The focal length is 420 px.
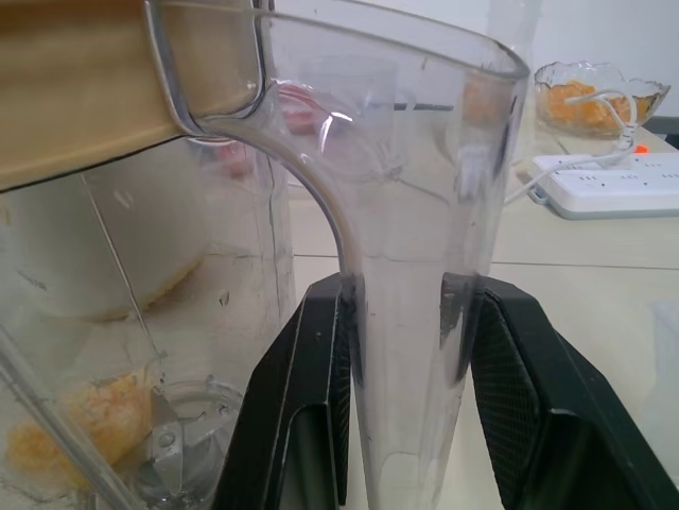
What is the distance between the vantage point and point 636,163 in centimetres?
42.7

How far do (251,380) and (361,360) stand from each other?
29 mm

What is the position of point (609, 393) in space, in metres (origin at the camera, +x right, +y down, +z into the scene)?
(0.040, 0.020, 0.060)

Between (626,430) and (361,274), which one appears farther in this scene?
(361,274)

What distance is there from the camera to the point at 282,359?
0.211 feet

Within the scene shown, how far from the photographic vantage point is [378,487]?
10.0 cm

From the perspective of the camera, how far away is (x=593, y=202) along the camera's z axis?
14.76 inches

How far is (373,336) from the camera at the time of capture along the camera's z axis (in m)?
0.083

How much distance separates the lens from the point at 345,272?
0.082 m

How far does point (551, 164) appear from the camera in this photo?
41.7 cm

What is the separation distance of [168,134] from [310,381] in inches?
1.76

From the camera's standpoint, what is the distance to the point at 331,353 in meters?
0.065

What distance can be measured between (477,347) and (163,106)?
70 mm

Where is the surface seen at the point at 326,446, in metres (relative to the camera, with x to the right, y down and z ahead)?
(-0.001, 0.029, 0.062)

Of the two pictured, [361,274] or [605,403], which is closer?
[605,403]

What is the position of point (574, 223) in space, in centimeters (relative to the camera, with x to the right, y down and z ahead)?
(22.0, -2.9, 37.7)

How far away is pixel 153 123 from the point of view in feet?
0.210

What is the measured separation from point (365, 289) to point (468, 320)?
0.080 ft

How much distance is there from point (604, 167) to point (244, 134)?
0.446 meters

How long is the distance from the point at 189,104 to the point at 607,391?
7.7 cm
